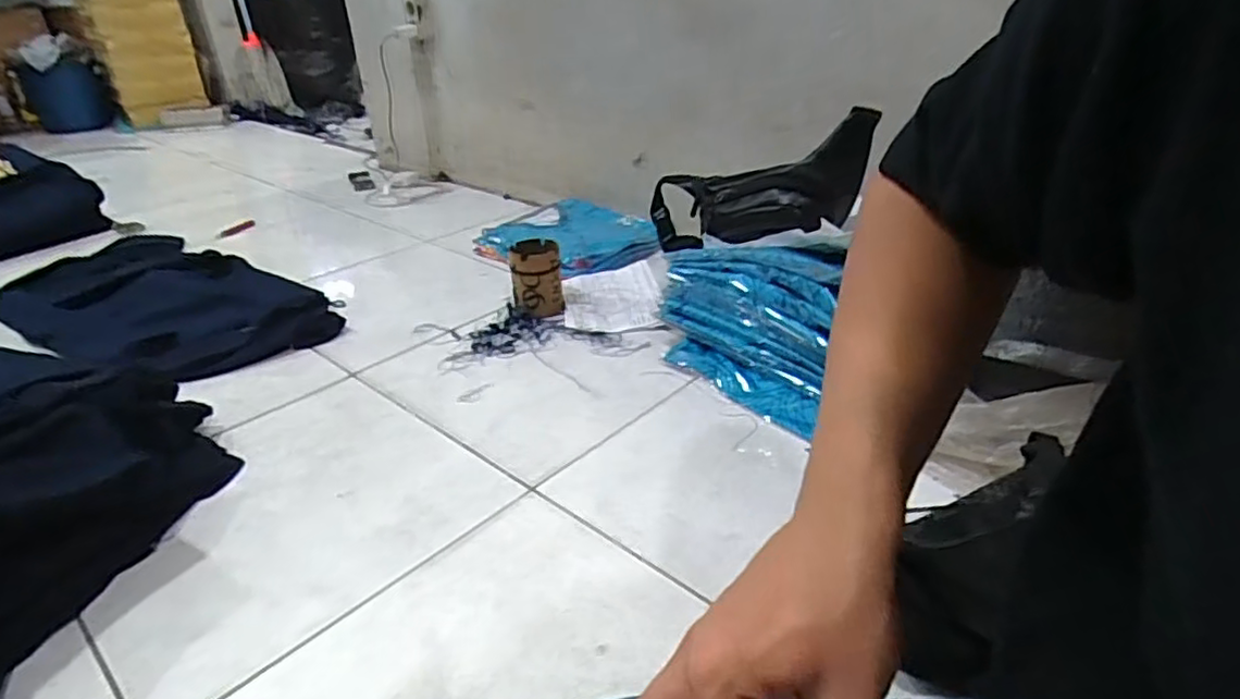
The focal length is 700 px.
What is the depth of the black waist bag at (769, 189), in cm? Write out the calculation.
Edge pixels: (649, 210), (876, 126)
Physical size ~ 36.0 cm
Size in pixels = sqrt((876 - 649)**2 + (210 - 126)**2) = 242 px
Distance = focal length * physical size / size in pixels = 700 * 36.0 / 242 = 104.1 cm
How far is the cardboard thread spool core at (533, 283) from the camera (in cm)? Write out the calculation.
Edge pixels: (532, 238), (540, 318)
Physical size ~ 13.2 cm
Size in pixels = sqrt((540 - 532)**2 + (318 - 238)**2) = 80 px
Distance = focal length * physical size / size in pixels = 700 * 13.2 / 80 = 115.5 cm
